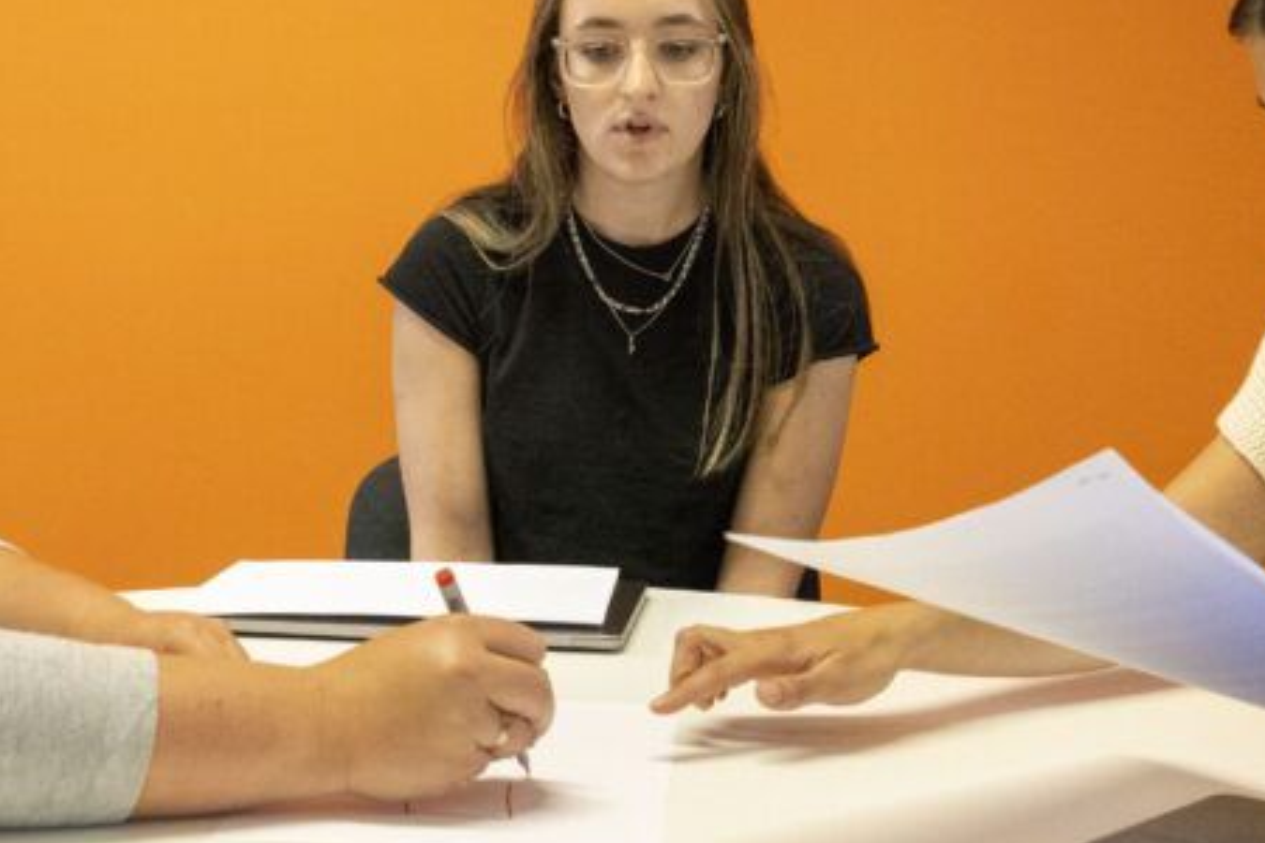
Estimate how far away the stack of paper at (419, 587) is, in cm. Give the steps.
Opposite edges: (168, 593), (609, 601)
True span ≈ 35.8 cm
Span in pixels = sqrt((609 - 168)^2 + (601 - 593)^2) = 441 px
Focal length ≈ 1950 px
Depth = focal length * true span / span in pixels = 1950 * 35.8 / 441 = 158.3 cm
